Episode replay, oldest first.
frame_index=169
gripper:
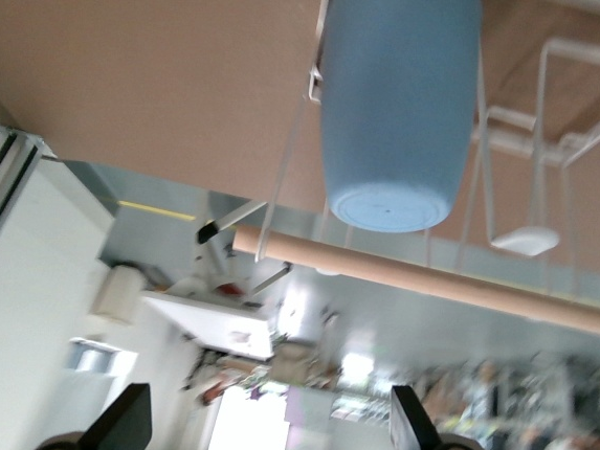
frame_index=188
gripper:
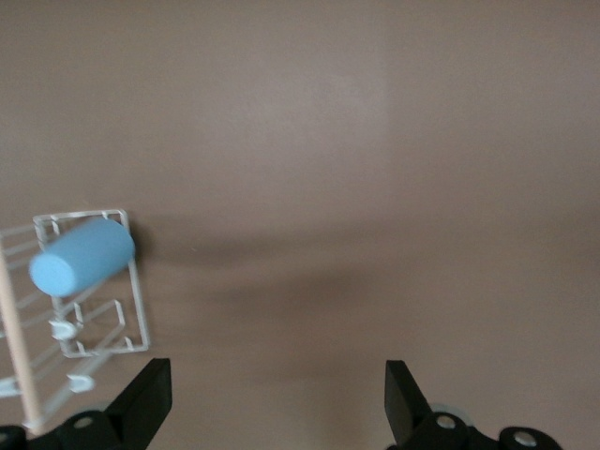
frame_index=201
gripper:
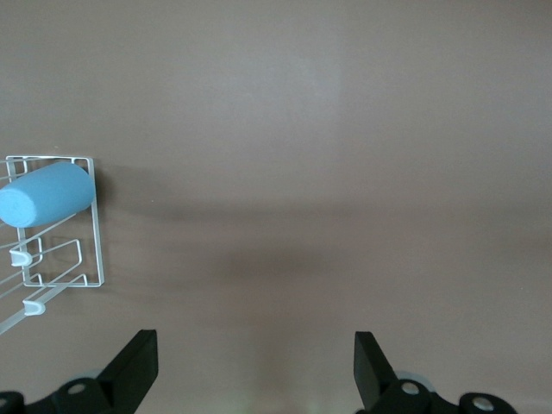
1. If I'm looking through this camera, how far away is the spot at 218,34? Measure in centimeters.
51.3 cm.
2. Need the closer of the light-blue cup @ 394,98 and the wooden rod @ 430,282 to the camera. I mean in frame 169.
The light-blue cup.
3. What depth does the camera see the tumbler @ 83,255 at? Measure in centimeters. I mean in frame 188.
42.7 cm.
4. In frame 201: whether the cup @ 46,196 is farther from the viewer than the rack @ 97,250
No.
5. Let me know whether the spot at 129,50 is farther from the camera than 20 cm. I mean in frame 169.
Yes.
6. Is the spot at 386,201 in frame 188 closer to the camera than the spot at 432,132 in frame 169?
No.
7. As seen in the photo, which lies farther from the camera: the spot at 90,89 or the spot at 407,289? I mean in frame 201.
The spot at 407,289.
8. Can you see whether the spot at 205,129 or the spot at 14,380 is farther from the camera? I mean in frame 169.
The spot at 14,380.
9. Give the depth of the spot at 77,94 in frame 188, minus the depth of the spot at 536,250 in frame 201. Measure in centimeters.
-9.4 cm.
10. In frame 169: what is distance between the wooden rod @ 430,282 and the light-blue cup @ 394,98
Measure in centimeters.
9.9 cm.
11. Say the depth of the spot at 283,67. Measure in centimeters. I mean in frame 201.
52.6 cm.
